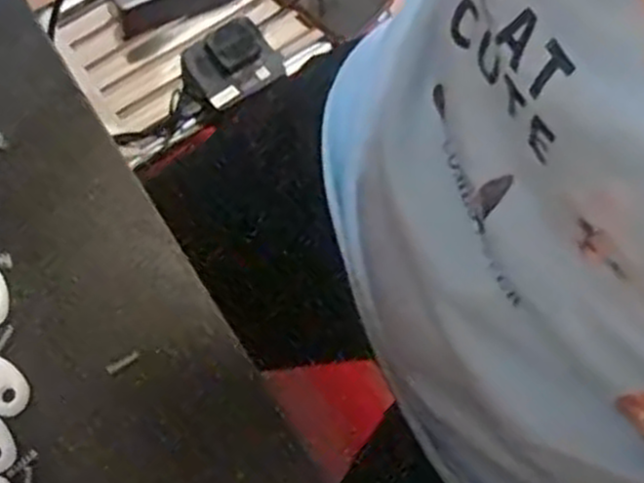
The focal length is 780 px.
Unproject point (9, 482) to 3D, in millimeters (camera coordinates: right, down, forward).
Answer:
(-99, 76, 231)

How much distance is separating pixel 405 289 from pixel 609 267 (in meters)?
0.11

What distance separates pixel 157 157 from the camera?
0.75 m

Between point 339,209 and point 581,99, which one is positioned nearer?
point 581,99

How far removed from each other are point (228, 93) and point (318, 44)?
0.414 ft

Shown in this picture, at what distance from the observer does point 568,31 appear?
9.38 inches

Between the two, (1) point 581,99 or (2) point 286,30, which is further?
(2) point 286,30

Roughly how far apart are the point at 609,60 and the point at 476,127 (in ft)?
0.23

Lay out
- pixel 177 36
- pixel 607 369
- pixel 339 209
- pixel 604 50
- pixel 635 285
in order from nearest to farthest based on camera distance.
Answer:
pixel 604 50 < pixel 635 285 < pixel 607 369 < pixel 339 209 < pixel 177 36

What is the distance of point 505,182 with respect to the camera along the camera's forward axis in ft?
0.95

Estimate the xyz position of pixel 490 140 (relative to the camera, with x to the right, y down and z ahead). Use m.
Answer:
(0.057, -0.034, 0.290)

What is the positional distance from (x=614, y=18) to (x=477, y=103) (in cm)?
6.7

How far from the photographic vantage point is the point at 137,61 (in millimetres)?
781

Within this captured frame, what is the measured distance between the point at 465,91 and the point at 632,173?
78 millimetres

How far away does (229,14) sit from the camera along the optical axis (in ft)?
2.61

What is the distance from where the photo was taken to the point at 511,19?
25.4 centimetres

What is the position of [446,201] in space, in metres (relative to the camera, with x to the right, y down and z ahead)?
(0.051, -0.016, 0.344)

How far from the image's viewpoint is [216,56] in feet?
2.39

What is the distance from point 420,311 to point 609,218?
0.12m

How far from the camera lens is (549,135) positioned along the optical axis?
0.837ft

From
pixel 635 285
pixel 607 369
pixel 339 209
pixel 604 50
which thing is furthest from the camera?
pixel 339 209

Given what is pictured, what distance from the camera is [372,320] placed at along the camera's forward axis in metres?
0.39

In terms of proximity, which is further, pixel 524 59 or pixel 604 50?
pixel 524 59
